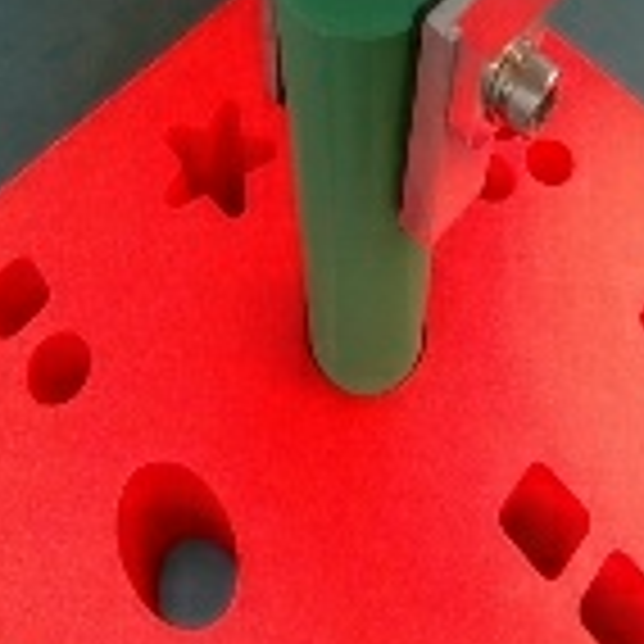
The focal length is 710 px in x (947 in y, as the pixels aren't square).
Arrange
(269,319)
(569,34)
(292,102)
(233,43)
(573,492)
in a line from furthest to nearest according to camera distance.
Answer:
(569,34), (233,43), (269,319), (573,492), (292,102)

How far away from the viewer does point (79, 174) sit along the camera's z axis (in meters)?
0.228

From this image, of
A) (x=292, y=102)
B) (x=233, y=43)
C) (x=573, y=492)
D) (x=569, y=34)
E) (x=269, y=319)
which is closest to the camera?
(x=292, y=102)

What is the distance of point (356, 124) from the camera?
12.1 centimetres

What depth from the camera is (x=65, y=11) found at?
0.273m

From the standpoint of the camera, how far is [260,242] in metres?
0.217

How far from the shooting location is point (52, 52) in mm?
273

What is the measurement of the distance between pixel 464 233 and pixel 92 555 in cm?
12.5

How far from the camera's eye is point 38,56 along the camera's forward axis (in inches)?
10.66

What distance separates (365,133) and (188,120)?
5.03 inches

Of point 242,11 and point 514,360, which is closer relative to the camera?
point 514,360

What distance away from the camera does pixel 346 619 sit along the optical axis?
6.87 inches

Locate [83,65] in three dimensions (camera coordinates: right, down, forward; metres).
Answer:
(-0.095, -0.077, 0.280)

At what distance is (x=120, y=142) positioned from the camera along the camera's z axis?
0.233 meters

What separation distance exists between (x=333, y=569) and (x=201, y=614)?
6.0 centimetres

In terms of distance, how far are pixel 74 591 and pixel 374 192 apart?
108mm

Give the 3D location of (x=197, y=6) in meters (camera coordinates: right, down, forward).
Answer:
(-0.053, -0.101, 0.299)

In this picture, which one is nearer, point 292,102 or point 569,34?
point 292,102

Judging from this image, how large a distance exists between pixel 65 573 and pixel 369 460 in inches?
3.14

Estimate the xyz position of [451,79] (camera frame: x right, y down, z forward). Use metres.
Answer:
(0.020, -0.028, 0.106)

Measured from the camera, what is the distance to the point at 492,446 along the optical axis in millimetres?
190

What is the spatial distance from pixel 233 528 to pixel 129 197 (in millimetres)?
89
